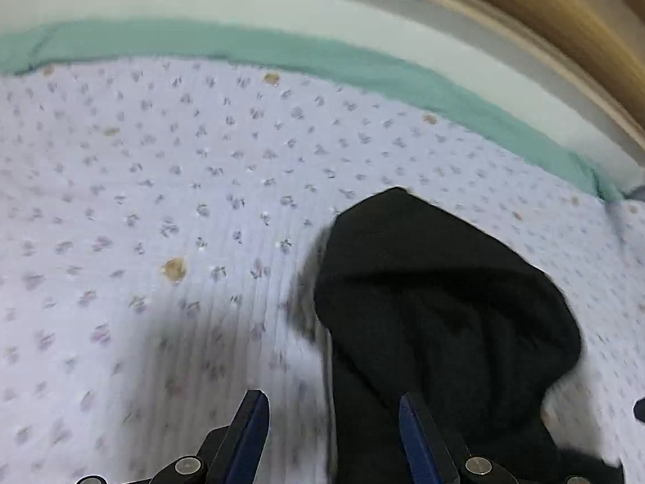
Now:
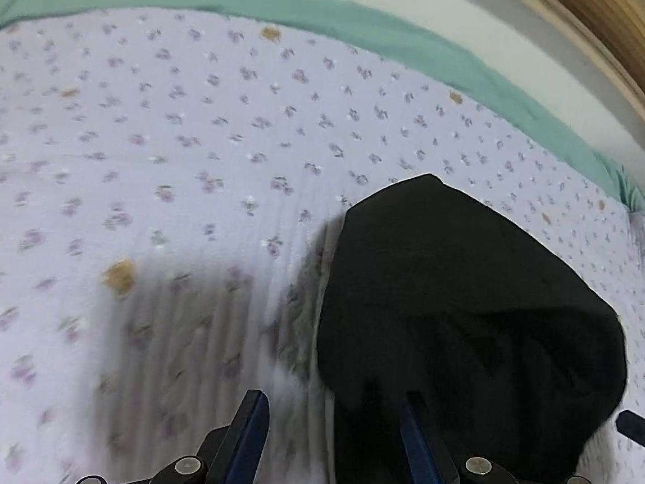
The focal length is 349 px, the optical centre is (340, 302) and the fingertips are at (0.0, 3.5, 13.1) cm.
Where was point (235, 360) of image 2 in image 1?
[259, 327]
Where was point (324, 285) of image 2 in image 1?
[323, 273]
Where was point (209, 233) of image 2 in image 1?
[237, 238]
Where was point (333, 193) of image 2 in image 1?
[327, 206]
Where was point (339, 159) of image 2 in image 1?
[332, 179]
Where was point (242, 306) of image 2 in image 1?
[263, 289]
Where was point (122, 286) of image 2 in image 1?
[177, 275]
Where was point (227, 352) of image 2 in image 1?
[254, 321]
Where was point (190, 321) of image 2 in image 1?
[227, 299]
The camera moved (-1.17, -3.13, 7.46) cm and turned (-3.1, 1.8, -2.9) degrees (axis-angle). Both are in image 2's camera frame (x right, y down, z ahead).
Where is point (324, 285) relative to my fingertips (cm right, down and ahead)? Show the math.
Same point in image 1: (323, 273)
Lens distortion: small
With the camera's turn undone = (323, 273) rotated by (3.1, -1.8, 2.9) degrees = (314, 253)
Parallax in y = 253 - 285 = -32 px
Pixels from centre = 253 - 302 = -49 px
Depth = (focal length * move down - pixels from centre * move ahead) / parallax = (349 * (-3.13) - (-49) * 7.46) / (-32) = (-1092.37 - (-365.54)) / (-32) = -726.83 / (-32) = 22.7 cm
Right of the camera = (x - centre x) * depth / focal length = (324 - 340) * 22.7 / 349 = -1.0 cm
Down from the camera = (y - centre y) * depth / focal length = (285 - 302) * 22.7 / 349 = -1.1 cm
From the fingertips = (right, down, depth) - fingertips = (-1.0, -1.1, 22.7) - (0.0, 3.5, 13.1) = (-1.0, -4.6, 9.6) cm
Between the fingers? no
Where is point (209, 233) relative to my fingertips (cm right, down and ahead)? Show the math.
Same point in image 1: (237, 238)
Lens distortion: small
With the camera's turn undone = (237, 238) rotated by (3.1, -1.8, 2.9) degrees = (228, 212)
Parallax in y = 212 - 233 = -21 px
Pixels from centre = 212 - 302 = -90 px
Depth = (focal length * move down - pixels from centre * move ahead) / parallax = (349 * (-3.13) - (-90) * 7.46) / (-21) = (-1092.37 - (-671.4)) / (-21) = -420.97 / (-21) = 20.0 cm
Right of the camera: about -8.0 cm
Down from the camera: about -4.3 cm
From the fingertips = (right, down, depth) - fingertips = (-8.0, -4.3, 20.0) - (0.0, 3.5, 13.1) = (-8.0, -7.8, 6.9) cm
Between the fingers? no
